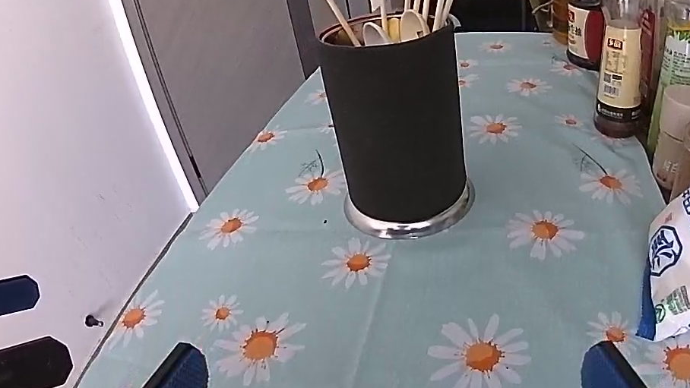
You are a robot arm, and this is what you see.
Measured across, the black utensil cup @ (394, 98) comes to 9.9 centimetres.
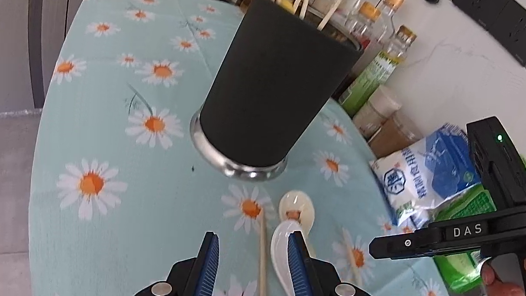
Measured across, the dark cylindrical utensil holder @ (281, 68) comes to 9.6 centimetres.
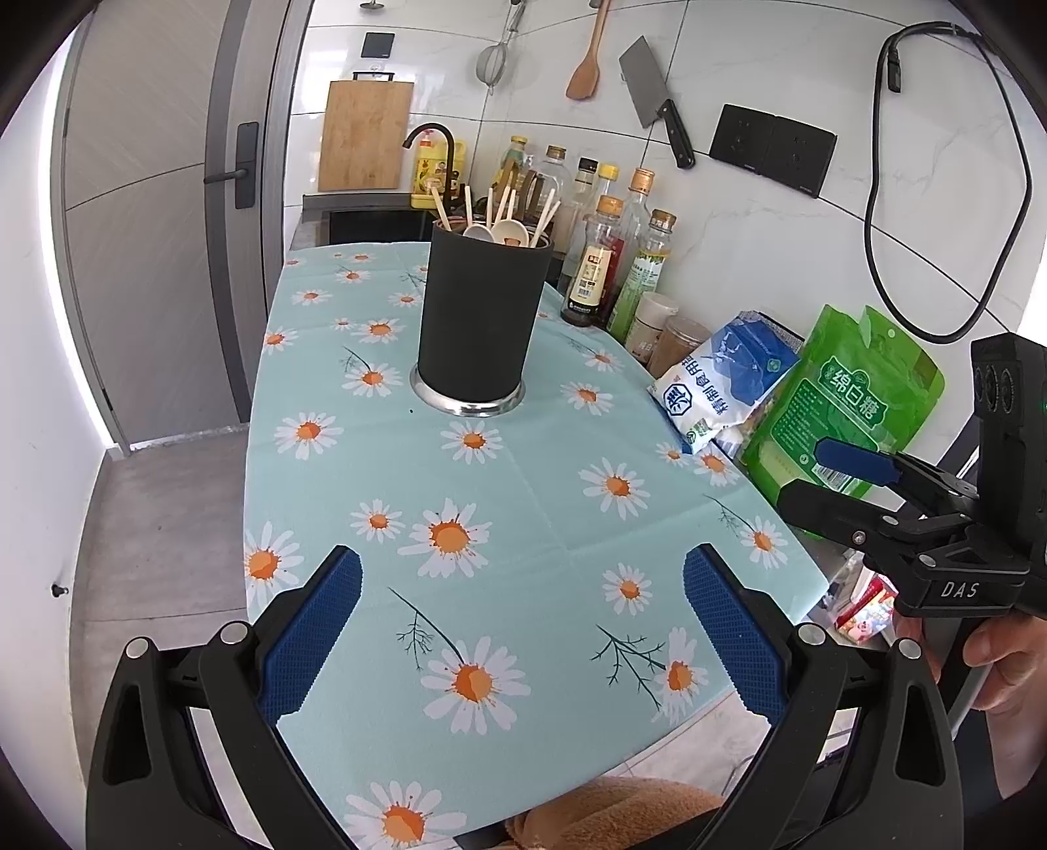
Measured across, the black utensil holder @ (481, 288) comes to 9.9 centimetres.
